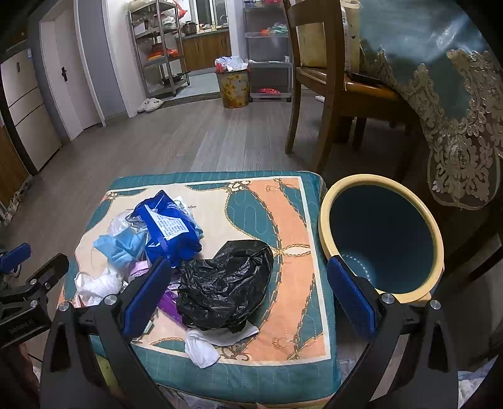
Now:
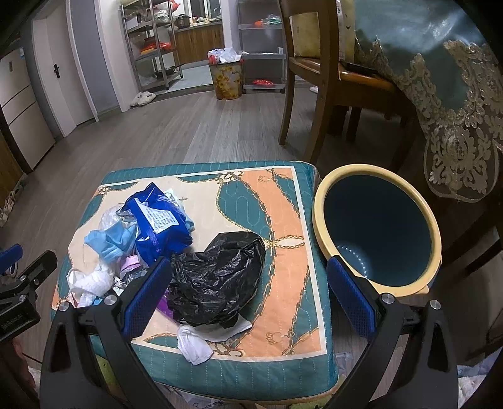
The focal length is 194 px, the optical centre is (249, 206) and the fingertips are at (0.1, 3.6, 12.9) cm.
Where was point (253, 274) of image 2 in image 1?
[261, 281]
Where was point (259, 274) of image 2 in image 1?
[267, 281]
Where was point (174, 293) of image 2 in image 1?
[184, 298]
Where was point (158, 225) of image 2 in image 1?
[169, 232]
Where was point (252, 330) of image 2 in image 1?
[259, 335]
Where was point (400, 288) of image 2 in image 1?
[403, 295]
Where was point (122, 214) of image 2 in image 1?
[131, 220]
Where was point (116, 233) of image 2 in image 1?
[125, 238]
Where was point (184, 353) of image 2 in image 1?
[191, 357]
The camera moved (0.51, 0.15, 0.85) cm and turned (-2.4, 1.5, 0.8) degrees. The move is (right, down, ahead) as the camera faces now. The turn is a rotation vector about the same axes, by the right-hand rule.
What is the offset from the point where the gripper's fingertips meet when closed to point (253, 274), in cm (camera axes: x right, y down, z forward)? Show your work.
In image 1: (261, 281)
Lens distortion: small
With the camera's turn undone = (261, 281) rotated by (2.4, -1.5, -0.8) degrees = (257, 272)
Parallax in x = 257 - 253 = 4 px, too small to triangulate
Estimated depth ≈ 19.1 cm
Right of the camera ≈ 0.4 cm
Down from the camera ≈ 7.1 cm
Offset = (right, down, depth) - fingertips = (0.4, 7.1, 19.1) - (0.1, 3.6, 12.9) = (0.3, 3.5, 6.2) cm
Between the fingers? no
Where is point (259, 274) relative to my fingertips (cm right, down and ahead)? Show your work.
In image 1: (267, 281)
Lens distortion: small
With the camera's turn undone = (267, 281) rotated by (2.4, -1.5, -0.8) degrees = (263, 271)
Parallax in x = 263 - 259 = 4 px, too small to triangulate
Estimated depth ≈ 19.6 cm
Right of the camera ≈ 1.1 cm
Down from the camera ≈ 7.2 cm
Offset = (right, down, depth) - fingertips = (1.1, 7.2, 19.6) - (0.1, 3.6, 12.9) = (1.0, 3.6, 6.7) cm
Between the fingers? no
